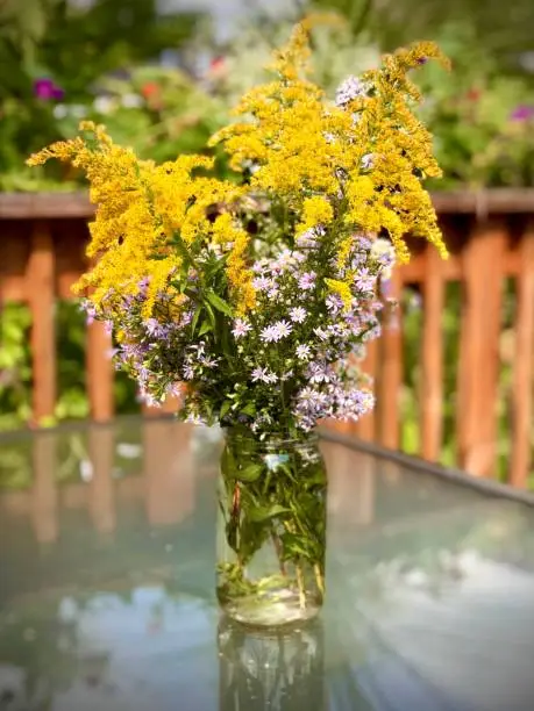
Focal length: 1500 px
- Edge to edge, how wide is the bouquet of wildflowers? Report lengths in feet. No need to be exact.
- 1 foot
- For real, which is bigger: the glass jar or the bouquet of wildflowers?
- the bouquet of wildflowers
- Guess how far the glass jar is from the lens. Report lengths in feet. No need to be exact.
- 4 feet
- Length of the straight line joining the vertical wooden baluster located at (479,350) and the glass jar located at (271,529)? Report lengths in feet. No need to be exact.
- 6 feet
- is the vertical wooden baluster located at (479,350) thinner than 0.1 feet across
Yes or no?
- no
